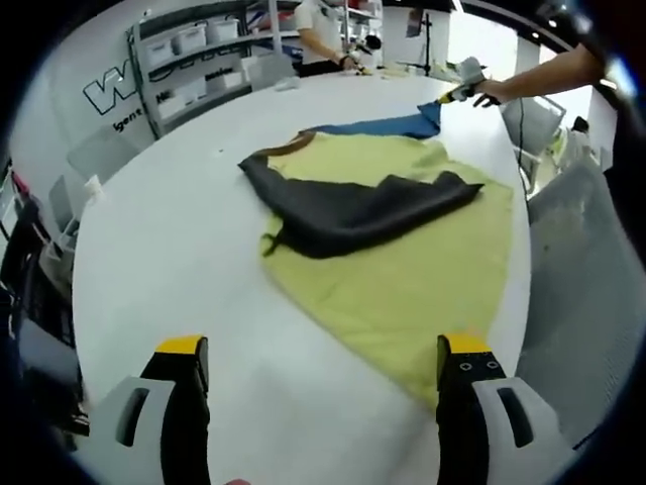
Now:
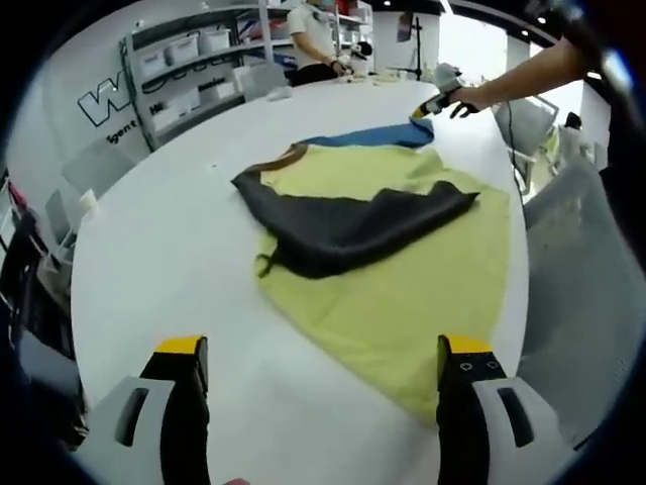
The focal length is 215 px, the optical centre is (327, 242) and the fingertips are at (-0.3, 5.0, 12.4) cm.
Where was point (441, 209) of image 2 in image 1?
[446, 198]
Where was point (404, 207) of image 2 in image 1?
[409, 194]
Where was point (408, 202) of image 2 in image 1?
[413, 190]
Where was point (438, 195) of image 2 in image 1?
[443, 184]
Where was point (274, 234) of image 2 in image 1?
[279, 216]
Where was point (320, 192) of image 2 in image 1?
[327, 177]
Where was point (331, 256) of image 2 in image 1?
[338, 238]
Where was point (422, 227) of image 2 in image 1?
[427, 214]
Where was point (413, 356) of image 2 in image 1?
[415, 341]
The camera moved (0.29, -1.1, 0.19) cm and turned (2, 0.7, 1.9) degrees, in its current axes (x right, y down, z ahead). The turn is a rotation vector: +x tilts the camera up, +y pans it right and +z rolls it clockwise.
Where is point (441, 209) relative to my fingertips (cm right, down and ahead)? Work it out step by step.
In image 1: (446, 198)
Lens distortion: too large to triangulate
Estimated depth ≈ 24.1 cm
Right of the camera ≈ 14.4 cm
Down from the camera ≈ -4.1 cm
Offset = (right, down, depth) - fingertips = (14.4, -4.1, 24.1) - (-0.3, 5.0, 12.4) = (14.7, -9.1, 11.7) cm
Is that point where the fingertips would close? no
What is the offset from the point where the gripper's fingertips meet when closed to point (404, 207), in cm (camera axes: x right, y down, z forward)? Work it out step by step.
In image 1: (409, 194)
Lens distortion: small
Without the rotation = (409, 194) rotated by (-2, -0.7, -1.9) degrees = (404, 199)
Parallax in y = 199 - 207 = -8 px, too small to triangulate
Estimated depth ≈ 24.8 cm
Right of the camera ≈ 9.4 cm
Down from the camera ≈ -4.2 cm
Offset = (right, down, depth) - fingertips = (9.4, -4.2, 24.8) - (-0.3, 5.0, 12.4) = (9.7, -9.2, 12.4) cm
Is that point where the fingertips would close? no
